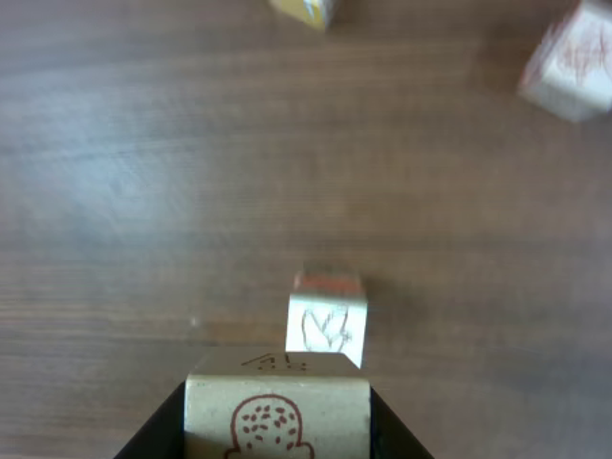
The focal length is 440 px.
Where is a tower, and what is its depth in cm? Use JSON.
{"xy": [325, 322], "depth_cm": 18.0}
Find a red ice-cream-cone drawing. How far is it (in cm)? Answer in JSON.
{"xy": [275, 420], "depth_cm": 7.0}
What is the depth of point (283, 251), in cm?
23.2
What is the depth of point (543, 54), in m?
0.187
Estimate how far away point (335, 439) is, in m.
0.071
